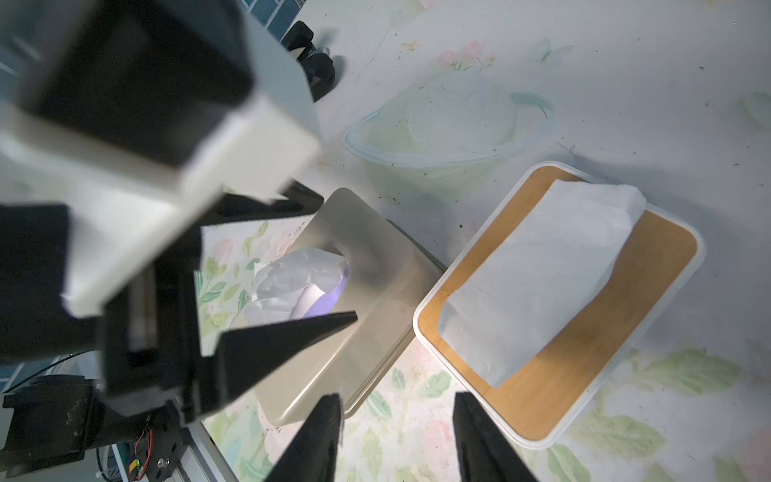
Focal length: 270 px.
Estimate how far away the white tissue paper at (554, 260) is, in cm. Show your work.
True size: about 13.3 cm
Opposite edges: (464, 361), (623, 185)
Size in the image = sqrt((623 - 464)^2 + (361 - 185)^2) = 237 px
Distance from the camera = focal length * true size / size in the image = 270 * 13.3 / 237 = 15.2 cm
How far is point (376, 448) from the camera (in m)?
0.27
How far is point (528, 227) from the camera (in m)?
0.18
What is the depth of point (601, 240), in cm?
15.5
